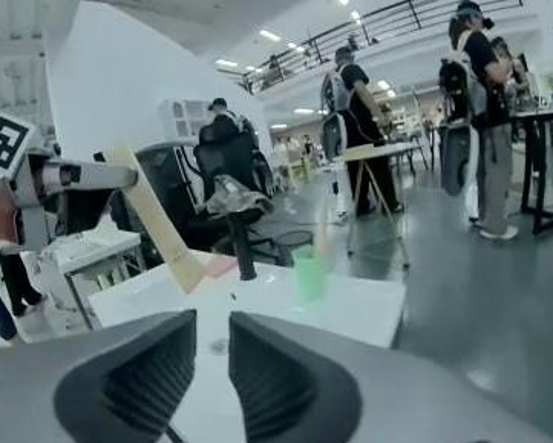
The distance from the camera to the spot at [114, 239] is 1.166 m.
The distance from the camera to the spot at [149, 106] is 2.554 m.
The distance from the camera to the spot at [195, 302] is 0.523 m.
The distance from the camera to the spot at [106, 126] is 2.029 m.
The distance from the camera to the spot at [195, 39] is 5.746 m.
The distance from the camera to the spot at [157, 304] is 0.525 m.
